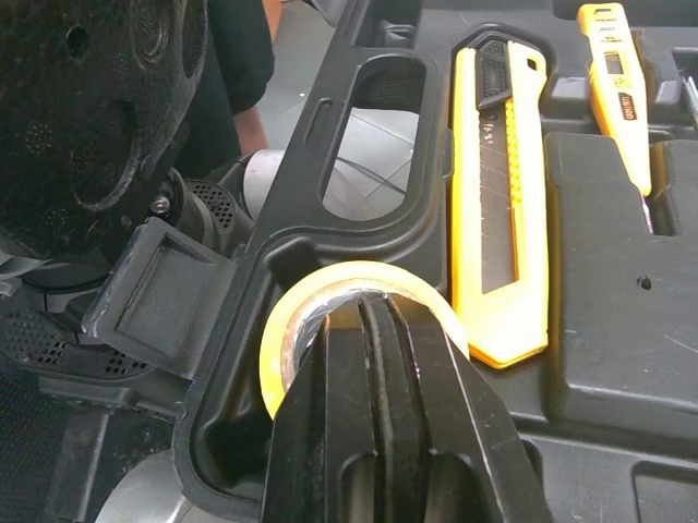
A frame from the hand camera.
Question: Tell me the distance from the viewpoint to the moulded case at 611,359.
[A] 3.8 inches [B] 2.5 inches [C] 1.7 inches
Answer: A

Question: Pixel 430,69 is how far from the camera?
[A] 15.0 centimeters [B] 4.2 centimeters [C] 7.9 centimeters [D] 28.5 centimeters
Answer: A

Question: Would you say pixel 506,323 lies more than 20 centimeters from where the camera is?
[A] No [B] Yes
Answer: A

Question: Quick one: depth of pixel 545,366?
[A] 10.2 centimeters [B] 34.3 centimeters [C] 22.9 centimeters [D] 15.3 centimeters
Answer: A

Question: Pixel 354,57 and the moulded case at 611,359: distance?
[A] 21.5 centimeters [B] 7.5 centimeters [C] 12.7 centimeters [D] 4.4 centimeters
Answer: C

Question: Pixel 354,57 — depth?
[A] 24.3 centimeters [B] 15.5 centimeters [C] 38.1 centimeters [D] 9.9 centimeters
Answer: B

